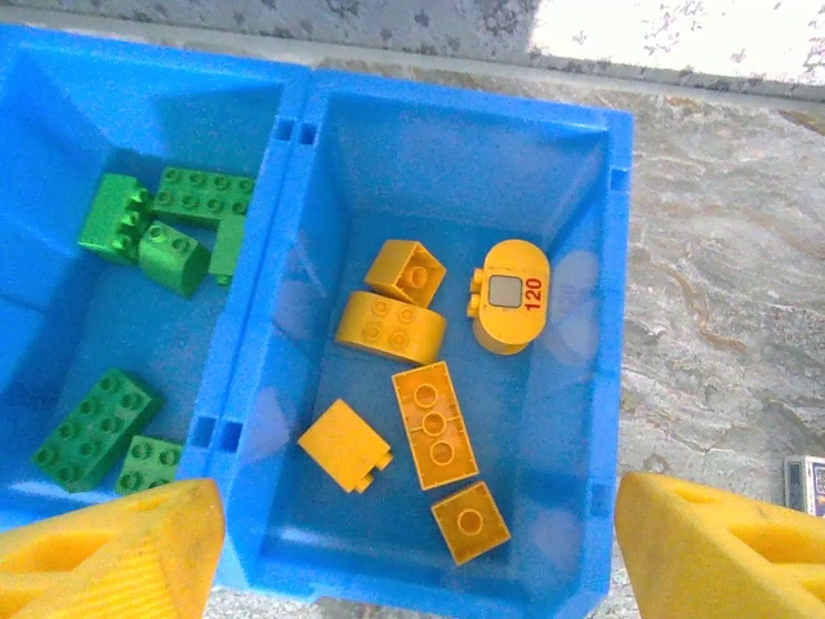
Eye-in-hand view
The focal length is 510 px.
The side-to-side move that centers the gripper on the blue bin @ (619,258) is 86mm to the right.
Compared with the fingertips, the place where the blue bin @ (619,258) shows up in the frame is higher.
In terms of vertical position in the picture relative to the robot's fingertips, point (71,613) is further down.
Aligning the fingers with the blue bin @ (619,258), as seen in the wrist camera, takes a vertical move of 1mm up.
